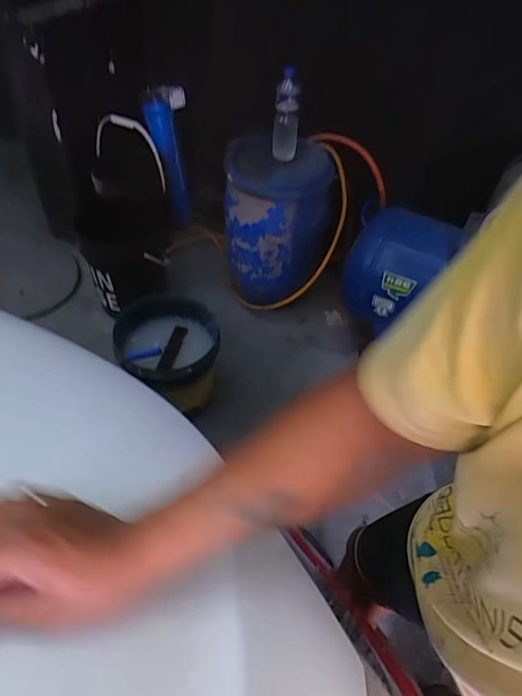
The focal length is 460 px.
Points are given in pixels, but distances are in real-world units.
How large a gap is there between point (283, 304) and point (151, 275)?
0.504 metres

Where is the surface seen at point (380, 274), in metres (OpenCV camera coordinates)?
(0.385, -0.238, 1.483)

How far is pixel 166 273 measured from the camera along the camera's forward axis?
170.8 cm

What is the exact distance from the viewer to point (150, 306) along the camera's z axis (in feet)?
4.473

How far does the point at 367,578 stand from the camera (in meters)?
0.777

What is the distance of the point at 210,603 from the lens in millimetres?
442

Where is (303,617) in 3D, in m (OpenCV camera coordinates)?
(0.043, 0.271, 0.462)

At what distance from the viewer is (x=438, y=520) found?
1.945 feet

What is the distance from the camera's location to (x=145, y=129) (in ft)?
6.300

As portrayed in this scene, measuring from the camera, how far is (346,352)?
5.671 feet

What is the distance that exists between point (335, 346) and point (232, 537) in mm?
1424

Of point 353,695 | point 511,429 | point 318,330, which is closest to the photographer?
point 511,429

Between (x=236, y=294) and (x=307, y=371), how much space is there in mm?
461

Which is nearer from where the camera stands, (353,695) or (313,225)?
(353,695)

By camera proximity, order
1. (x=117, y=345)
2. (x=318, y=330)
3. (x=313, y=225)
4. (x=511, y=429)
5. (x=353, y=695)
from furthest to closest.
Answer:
(x=318, y=330) → (x=313, y=225) → (x=117, y=345) → (x=353, y=695) → (x=511, y=429)

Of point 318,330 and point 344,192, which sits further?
point 318,330

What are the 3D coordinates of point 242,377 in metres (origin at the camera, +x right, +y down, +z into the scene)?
(-0.064, 0.102, 1.569)

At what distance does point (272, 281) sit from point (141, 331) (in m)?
0.543

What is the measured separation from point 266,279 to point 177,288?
1.115 feet

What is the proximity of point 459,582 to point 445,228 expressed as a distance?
1187 mm

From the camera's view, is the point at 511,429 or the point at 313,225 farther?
the point at 313,225

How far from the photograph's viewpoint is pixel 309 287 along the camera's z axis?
1.761 meters

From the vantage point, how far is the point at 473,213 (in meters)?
1.373
